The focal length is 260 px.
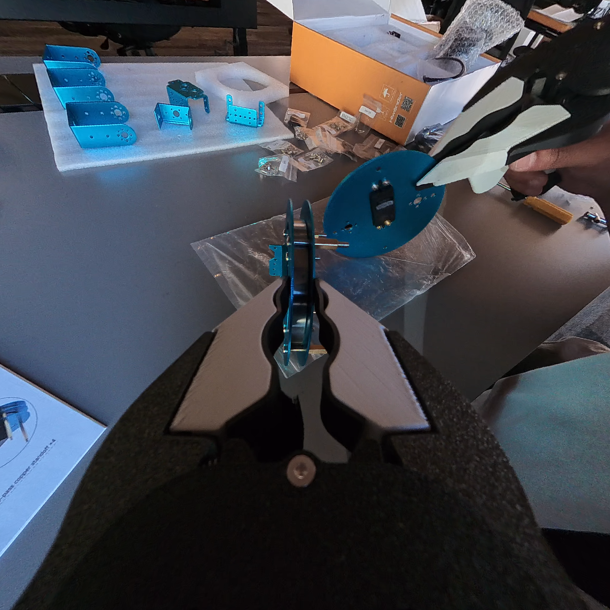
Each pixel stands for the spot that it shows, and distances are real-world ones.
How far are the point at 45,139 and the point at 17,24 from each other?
329.0 cm

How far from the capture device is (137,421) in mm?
64

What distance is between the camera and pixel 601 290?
1.123 feet

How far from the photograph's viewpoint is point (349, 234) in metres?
0.256

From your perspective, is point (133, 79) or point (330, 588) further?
point (133, 79)

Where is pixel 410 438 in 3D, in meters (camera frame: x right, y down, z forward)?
(0.025, 0.032, 0.061)

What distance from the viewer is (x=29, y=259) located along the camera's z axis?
0.237m

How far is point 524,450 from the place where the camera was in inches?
8.24

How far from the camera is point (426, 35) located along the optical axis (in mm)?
584

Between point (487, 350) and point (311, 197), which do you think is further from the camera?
point (311, 197)

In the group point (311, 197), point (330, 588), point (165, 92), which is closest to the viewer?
point (330, 588)

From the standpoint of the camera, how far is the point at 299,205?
33.5cm

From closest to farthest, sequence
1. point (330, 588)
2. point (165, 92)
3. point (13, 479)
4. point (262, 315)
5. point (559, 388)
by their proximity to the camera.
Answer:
point (330, 588)
point (262, 315)
point (13, 479)
point (559, 388)
point (165, 92)

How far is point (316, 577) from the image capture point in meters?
0.039

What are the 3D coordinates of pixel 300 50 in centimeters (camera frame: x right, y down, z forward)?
(-0.8, -47.1, 47.5)

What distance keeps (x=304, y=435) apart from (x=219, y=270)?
0.174 metres

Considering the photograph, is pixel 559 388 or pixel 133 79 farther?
pixel 133 79

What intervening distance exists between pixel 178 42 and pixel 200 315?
3357 millimetres

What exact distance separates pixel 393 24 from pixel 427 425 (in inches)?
35.58

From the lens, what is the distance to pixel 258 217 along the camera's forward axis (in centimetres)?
31.1

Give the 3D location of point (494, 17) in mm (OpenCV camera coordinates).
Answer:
(362, -549, 490)

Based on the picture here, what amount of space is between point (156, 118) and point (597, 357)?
0.574 metres

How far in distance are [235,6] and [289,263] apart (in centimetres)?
138.6
